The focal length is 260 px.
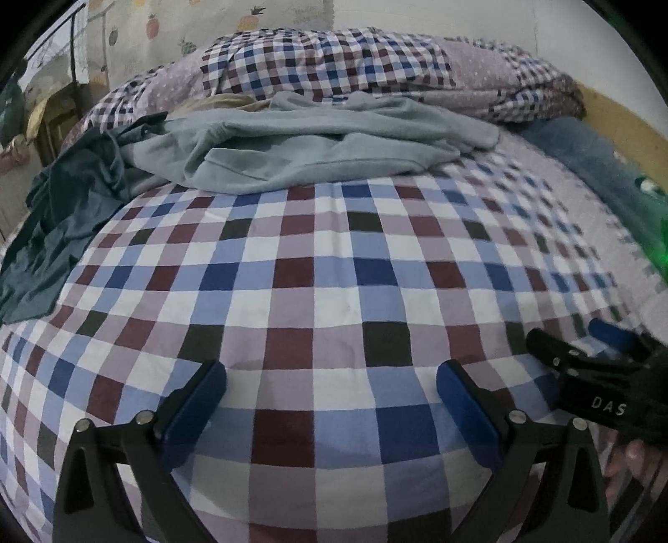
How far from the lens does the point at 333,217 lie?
19.0cm

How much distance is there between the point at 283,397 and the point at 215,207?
7.26 inches

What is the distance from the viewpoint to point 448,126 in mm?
266

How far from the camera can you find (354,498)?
0.07 meters

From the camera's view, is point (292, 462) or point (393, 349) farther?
point (393, 349)

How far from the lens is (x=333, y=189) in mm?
219

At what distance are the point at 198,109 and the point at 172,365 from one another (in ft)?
1.48

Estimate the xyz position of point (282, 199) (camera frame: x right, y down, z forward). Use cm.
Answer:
(-4.1, -8.0, 21.3)

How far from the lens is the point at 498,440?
5.6 cm

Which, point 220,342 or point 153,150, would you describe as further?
point 153,150

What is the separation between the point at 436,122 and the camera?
0.27 metres

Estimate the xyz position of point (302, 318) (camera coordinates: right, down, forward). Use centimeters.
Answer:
(-1.4, 1.5, 13.5)

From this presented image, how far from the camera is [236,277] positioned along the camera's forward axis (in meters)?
0.15

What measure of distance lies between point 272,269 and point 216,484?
124 mm

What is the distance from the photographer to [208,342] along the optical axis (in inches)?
4.88

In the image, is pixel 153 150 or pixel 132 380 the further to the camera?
pixel 153 150

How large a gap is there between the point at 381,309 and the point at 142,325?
14.5 cm

